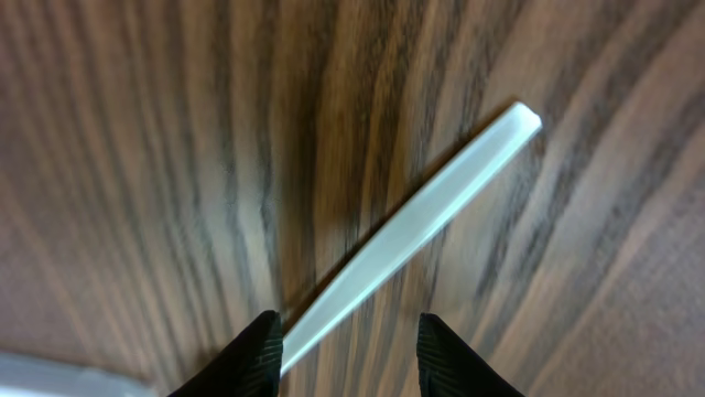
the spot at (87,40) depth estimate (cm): 6.3
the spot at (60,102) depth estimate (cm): 7.0
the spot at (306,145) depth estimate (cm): 7.3
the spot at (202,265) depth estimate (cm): 9.3
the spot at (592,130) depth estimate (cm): 6.8
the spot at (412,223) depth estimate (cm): 8.0
